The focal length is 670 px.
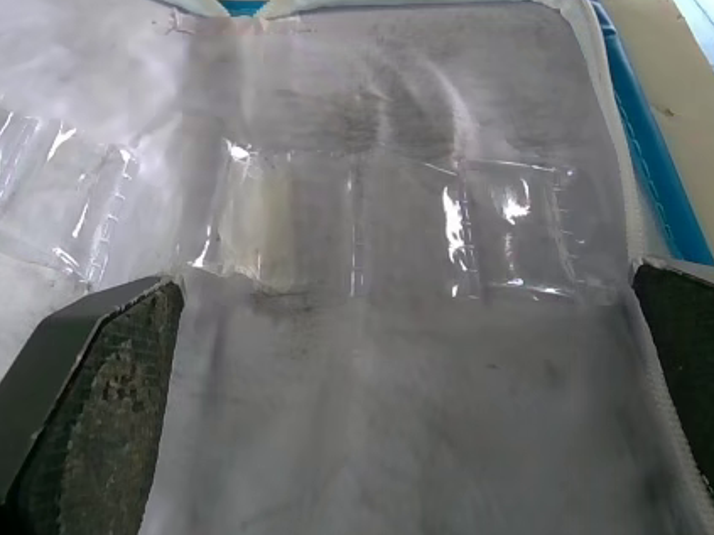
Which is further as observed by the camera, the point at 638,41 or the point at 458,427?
the point at 638,41

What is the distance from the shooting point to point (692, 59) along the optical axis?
0.149m

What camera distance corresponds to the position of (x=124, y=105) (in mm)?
130

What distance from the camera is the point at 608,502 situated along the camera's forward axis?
0.085 meters

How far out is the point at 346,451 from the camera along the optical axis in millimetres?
90

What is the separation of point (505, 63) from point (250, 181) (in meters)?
0.062

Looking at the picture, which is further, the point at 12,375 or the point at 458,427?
the point at 458,427

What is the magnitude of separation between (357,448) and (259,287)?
0.030m

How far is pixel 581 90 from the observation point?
0.136 m

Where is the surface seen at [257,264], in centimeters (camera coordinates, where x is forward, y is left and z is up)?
(10.9, 1.6, 0.1)

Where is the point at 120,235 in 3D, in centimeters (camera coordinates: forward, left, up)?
(11.0, 3.9, 0.5)

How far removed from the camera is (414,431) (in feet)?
0.302

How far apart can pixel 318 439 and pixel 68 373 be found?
0.038 meters

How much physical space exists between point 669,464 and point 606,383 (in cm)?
1.3

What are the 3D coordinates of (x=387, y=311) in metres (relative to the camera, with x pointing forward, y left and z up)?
(0.104, -0.005, -0.007)

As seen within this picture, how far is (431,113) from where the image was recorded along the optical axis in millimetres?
132

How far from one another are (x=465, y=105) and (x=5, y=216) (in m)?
0.087

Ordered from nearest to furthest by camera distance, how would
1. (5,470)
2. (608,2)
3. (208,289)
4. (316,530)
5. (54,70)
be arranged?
1. (5,470)
2. (316,530)
3. (208,289)
4. (54,70)
5. (608,2)

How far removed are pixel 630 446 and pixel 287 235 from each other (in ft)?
0.199

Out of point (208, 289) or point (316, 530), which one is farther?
point (208, 289)

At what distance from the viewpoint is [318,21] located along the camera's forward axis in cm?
15.3

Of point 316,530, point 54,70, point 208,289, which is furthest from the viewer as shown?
point 54,70

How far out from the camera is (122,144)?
0.123 meters
